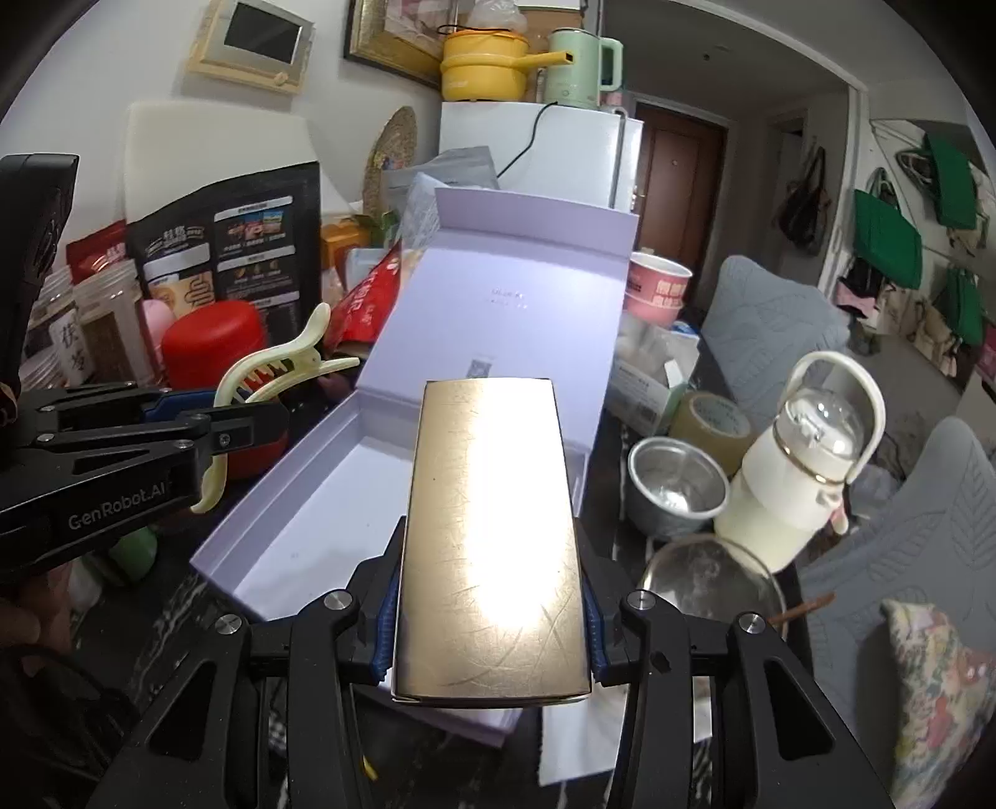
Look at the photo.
For my lab report, what is the width of the gold box? -> 5 centimetres
Of the kettle near (786, 490) and the gold box, which one is farther from the camera? -> The kettle
